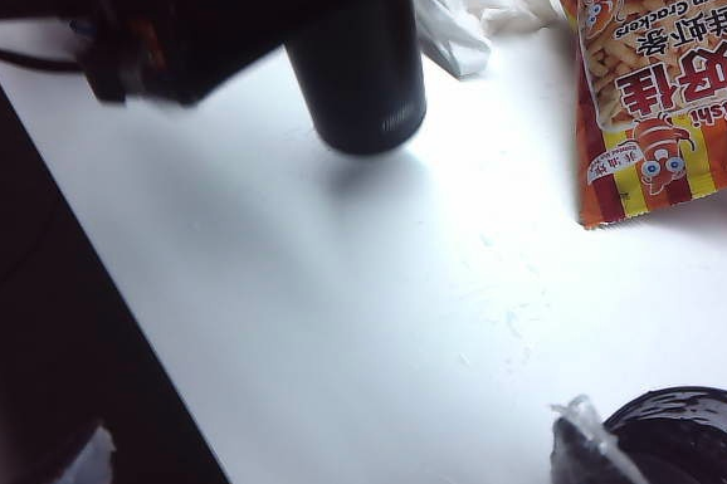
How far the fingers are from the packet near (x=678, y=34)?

0.279 metres

